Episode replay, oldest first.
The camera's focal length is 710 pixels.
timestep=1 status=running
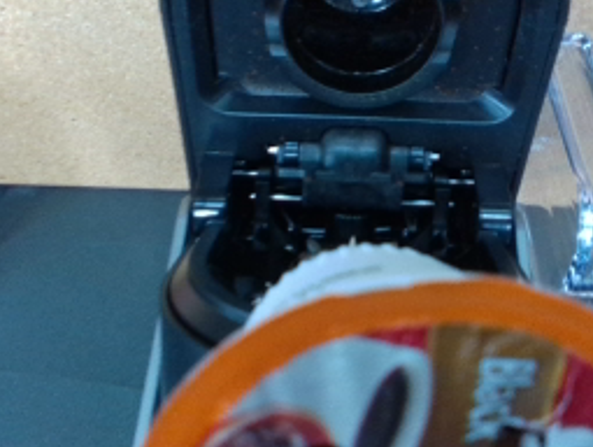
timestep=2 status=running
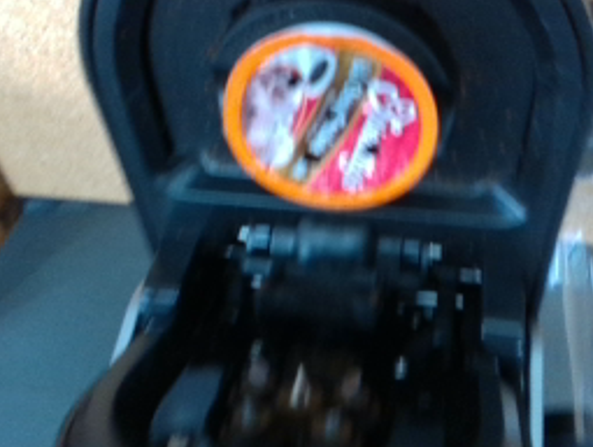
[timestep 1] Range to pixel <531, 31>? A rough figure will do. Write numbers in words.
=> Twenty-one centimetres.
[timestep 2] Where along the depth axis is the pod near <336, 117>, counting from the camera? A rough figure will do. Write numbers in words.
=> Sixteen centimetres.
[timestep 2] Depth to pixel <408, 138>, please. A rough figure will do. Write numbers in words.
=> Sixteen centimetres.
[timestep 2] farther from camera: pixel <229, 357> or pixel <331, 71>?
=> Pixel <229, 357>.
